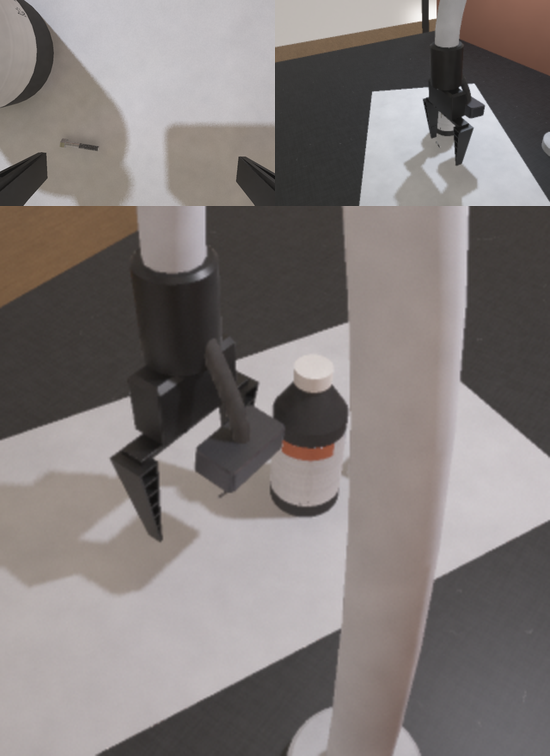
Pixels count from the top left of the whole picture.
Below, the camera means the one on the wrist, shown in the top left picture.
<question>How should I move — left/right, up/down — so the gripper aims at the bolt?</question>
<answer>Left 3.7 centimeters, then up 0.6 centimeters</answer>
